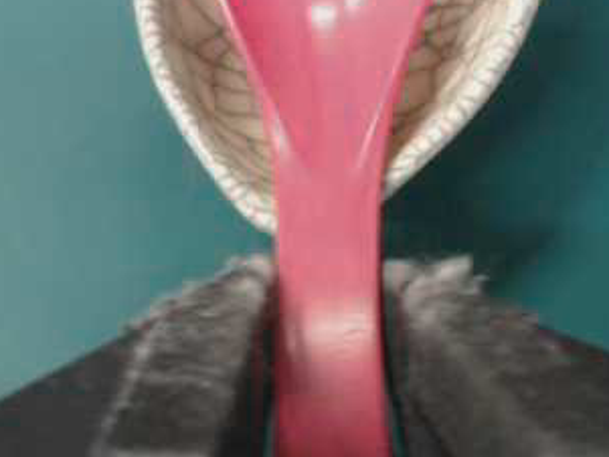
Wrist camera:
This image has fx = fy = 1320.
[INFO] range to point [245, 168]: 181 mm
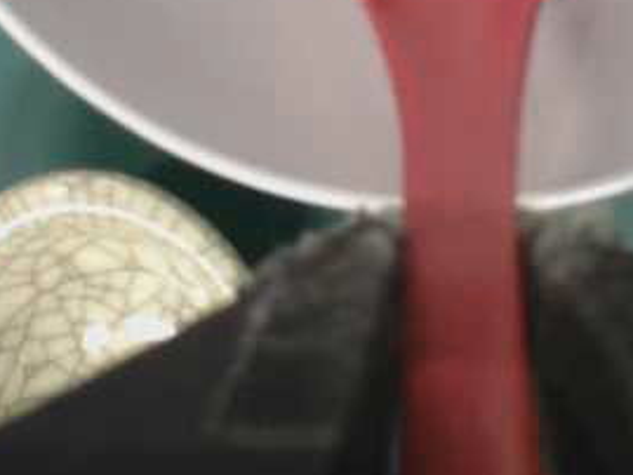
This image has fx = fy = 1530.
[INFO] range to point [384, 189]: 183 mm
